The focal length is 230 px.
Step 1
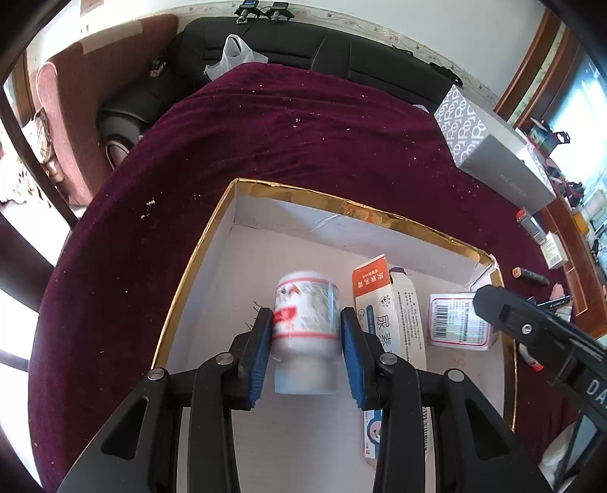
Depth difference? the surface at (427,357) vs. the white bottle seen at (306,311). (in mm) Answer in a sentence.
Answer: The extra depth of the surface at (427,357) over the white bottle seen at (306,311) is 39 millimeters.
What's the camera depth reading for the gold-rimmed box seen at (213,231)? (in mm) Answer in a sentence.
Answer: In this image, the depth of the gold-rimmed box seen at (213,231) is roughly 113 millimeters.
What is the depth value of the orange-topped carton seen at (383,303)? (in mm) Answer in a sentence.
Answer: The z-distance from the camera to the orange-topped carton seen at (383,303) is 129 millimeters.
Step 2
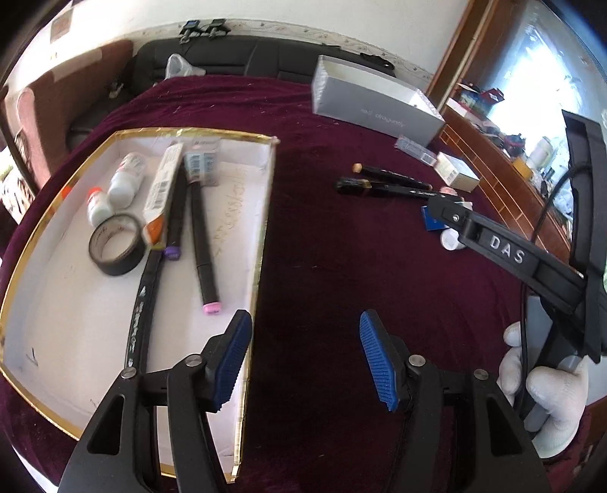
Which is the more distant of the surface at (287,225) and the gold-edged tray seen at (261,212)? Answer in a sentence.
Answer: Of the two, the surface at (287,225) and the gold-edged tray seen at (261,212), the farther is the surface at (287,225).
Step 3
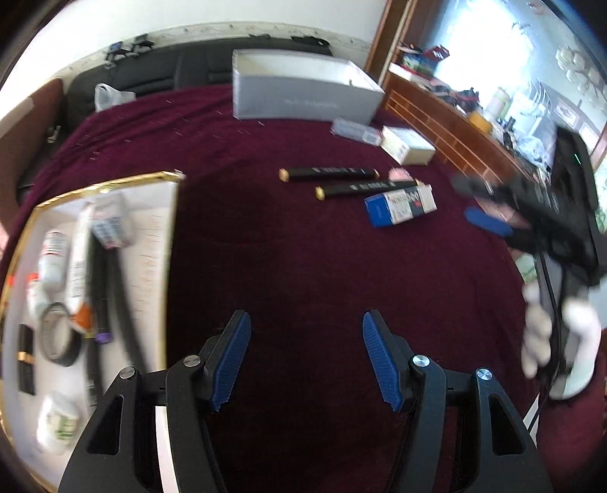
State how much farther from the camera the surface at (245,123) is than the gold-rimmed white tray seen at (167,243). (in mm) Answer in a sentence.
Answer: Measured from the camera, the surface at (245,123) sits behind the gold-rimmed white tray seen at (167,243) by 175 millimeters.
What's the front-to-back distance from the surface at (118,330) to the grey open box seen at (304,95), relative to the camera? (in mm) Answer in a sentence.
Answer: The offset in depth of the grey open box seen at (304,95) relative to the surface at (118,330) is 203 millimeters.
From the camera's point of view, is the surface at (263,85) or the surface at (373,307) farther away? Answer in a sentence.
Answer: Between the surface at (373,307) and the surface at (263,85), the greater distance from the camera belongs to the surface at (263,85).
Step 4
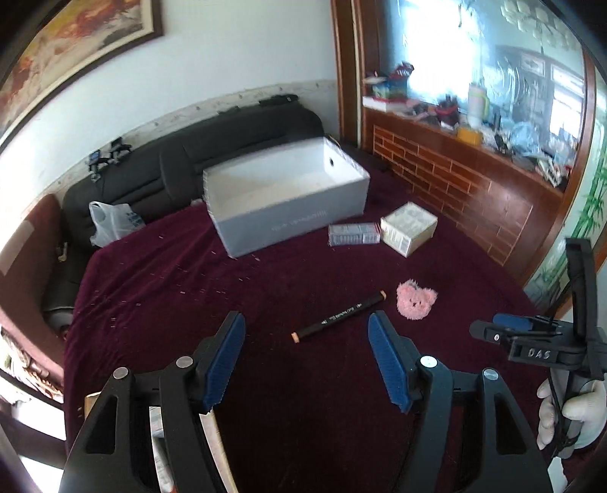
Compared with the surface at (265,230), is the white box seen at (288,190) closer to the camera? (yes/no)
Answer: no
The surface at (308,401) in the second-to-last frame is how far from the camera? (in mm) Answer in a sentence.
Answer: Relative to the camera, the surface at (308,401) in the second-to-last frame sits at a depth of 146 millimeters.
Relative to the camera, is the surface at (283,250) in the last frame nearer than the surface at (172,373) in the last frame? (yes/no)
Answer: no
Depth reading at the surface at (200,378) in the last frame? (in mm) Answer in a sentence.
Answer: Looking through the camera, the surface at (200,378) in the last frame is about 67 millimeters away.
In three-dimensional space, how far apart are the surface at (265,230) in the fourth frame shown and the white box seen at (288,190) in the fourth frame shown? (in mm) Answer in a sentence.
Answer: The surface at (265,230) in the fourth frame shown and the white box seen at (288,190) in the fourth frame shown sit about 157 millimeters from each other.
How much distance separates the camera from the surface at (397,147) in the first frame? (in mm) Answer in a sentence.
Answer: The surface at (397,147) in the first frame lies at roughly 277 millimeters from the camera.
